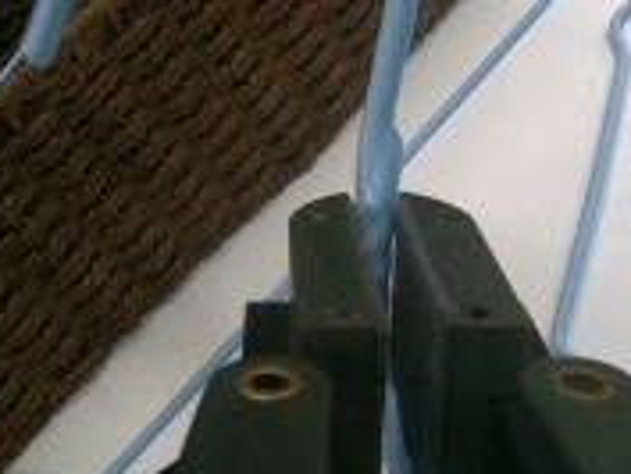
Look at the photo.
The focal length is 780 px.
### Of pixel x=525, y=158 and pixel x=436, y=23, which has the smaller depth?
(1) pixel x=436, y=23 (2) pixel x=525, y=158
(2) pixel x=525, y=158

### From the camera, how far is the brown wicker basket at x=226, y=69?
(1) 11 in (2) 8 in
(1) 11 in

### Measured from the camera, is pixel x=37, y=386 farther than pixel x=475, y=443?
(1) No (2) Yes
(2) Yes

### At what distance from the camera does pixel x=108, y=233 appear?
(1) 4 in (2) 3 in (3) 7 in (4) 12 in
(4) 12 in

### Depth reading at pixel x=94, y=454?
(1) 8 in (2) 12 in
(2) 12 in

